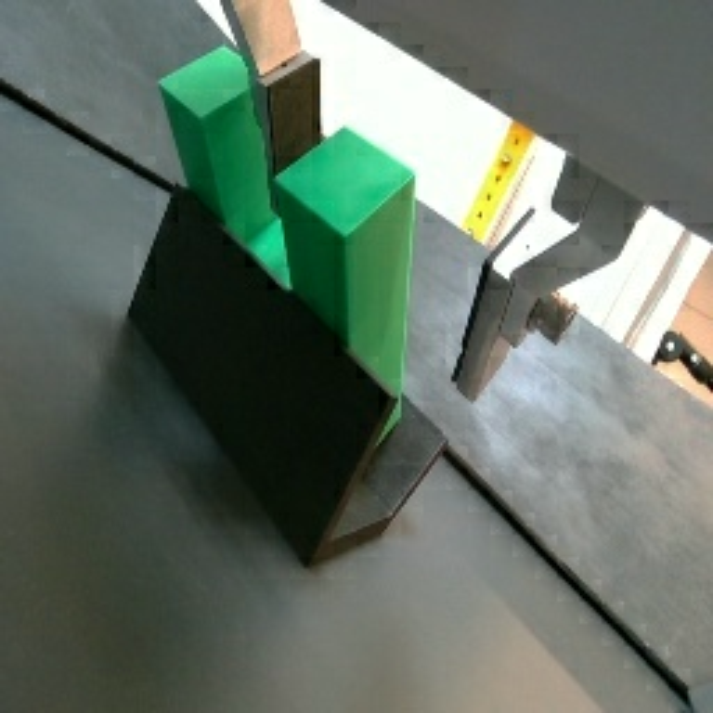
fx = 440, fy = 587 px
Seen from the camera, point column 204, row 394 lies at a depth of 16.3 cm.
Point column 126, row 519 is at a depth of 10.5 cm.
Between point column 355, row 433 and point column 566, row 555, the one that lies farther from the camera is point column 566, row 555.
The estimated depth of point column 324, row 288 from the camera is 13.4 cm.
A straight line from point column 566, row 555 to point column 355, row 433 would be 24.8 cm long.
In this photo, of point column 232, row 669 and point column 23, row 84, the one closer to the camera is point column 232, row 669.
